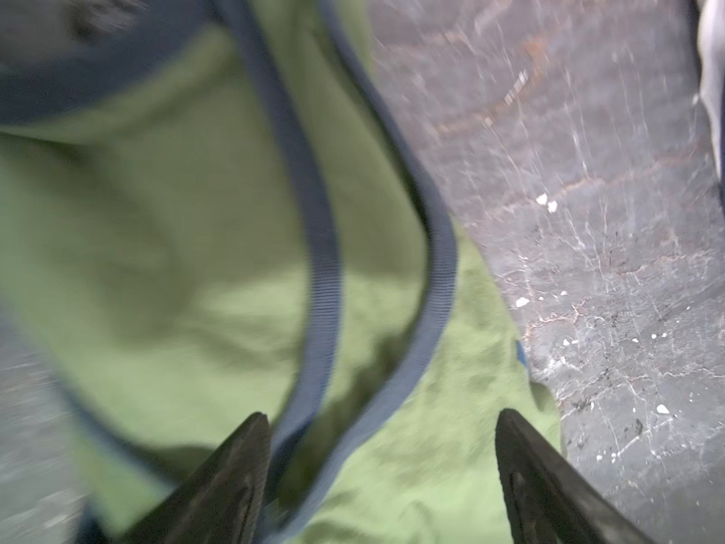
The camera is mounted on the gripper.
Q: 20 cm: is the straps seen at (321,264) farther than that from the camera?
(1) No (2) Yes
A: 1
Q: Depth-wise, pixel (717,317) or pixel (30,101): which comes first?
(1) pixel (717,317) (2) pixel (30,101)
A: 2
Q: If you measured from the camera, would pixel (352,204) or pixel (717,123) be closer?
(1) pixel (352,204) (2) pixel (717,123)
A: 1
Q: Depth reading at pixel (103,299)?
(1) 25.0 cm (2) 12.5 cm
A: 2
